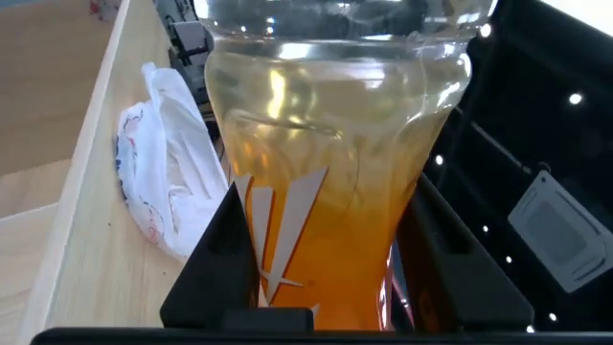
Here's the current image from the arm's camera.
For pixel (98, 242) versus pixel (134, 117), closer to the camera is pixel (98, 242).
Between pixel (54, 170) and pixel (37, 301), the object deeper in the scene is pixel (54, 170).
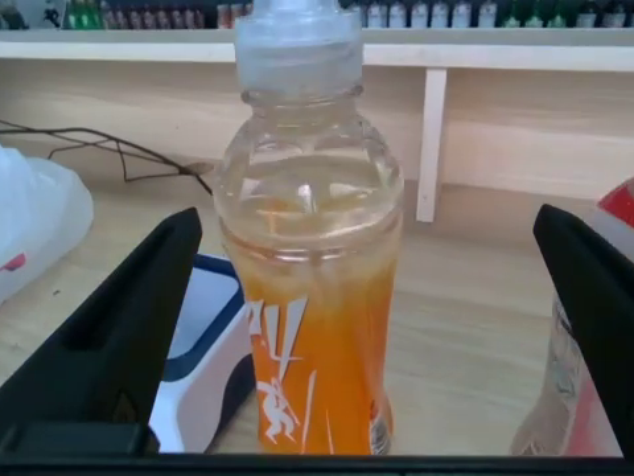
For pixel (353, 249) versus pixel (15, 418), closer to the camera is pixel (15, 418).
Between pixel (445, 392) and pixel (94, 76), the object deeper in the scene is pixel (94, 76).
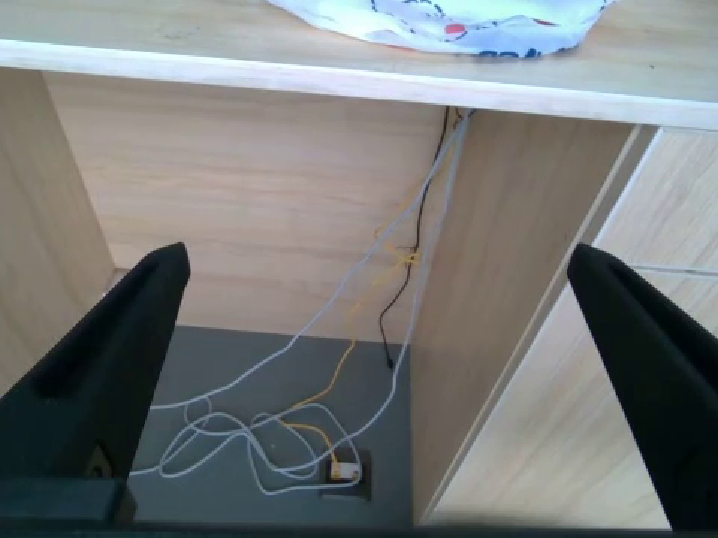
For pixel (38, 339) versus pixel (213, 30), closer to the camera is pixel (213, 30).
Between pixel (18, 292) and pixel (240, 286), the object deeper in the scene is pixel (240, 286).
